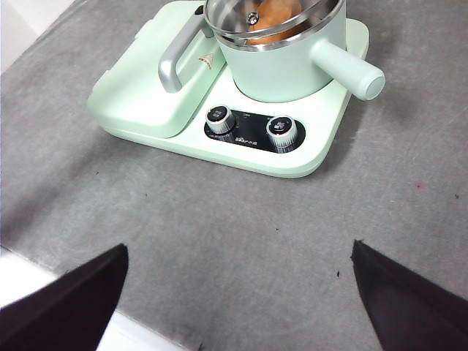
| gripper advance to level with the steamer at 292,66 (centimeters) | 28.5 |
| gripper advance to level with the potato at 281,14 (centimeters) | 31.8 |
| shift to point the gripper at the steamer at 292,66 (centimeters) | right by 5.9 and up by 5.1 |
| offset from gripper axis to the potato at 281,14 (centimeters) | right by 4.8 and up by 10.5 |
